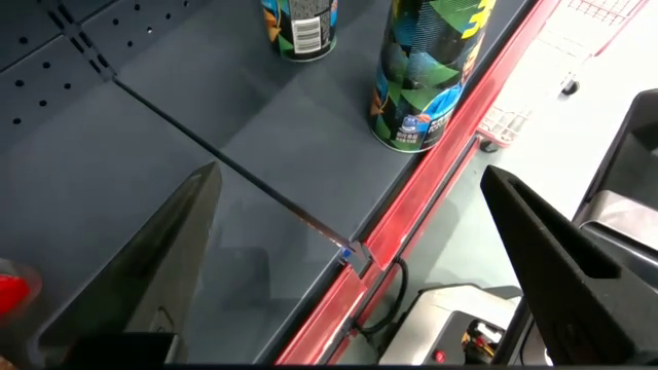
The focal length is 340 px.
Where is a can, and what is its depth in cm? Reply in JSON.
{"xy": [435, 27], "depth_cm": 18.6}
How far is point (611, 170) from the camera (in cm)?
41.0
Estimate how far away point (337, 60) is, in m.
0.335
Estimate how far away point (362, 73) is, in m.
0.327
